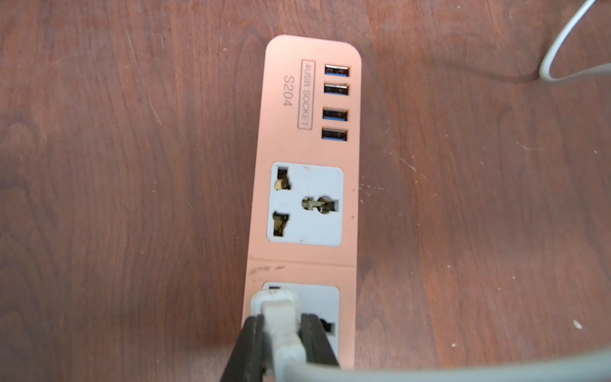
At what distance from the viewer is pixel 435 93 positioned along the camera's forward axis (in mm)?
187

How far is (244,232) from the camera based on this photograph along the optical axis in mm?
154

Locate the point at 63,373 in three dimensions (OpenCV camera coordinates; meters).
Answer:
(-0.121, 0.085, 0.131)

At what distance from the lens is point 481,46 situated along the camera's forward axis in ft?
0.647

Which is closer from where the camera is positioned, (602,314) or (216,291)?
(216,291)

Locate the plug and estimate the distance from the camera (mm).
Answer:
(276, 305), 94 mm

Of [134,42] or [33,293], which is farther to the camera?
[134,42]

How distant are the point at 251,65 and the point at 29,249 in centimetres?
15.9

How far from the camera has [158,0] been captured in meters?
0.169

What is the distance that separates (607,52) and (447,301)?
0.219m

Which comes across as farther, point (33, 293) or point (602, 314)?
point (602, 314)

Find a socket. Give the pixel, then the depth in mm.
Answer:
[322,304], 138 mm

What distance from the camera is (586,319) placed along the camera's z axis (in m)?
0.179

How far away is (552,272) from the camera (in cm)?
18.0

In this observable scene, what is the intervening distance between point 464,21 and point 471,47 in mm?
19

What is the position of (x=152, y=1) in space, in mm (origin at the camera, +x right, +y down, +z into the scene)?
(-101, -117, 168)

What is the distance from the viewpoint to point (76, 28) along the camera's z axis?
0.158 m

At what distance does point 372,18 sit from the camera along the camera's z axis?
0.620 ft

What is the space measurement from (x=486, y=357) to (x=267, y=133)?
0.171 meters
